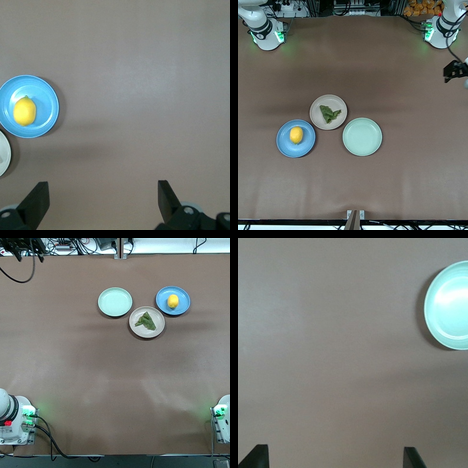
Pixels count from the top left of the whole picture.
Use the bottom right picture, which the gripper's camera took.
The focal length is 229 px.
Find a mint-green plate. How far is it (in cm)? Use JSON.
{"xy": [465, 304], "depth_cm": 54.2}
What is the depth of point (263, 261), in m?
0.50
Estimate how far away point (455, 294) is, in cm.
53.5
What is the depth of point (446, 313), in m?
0.54
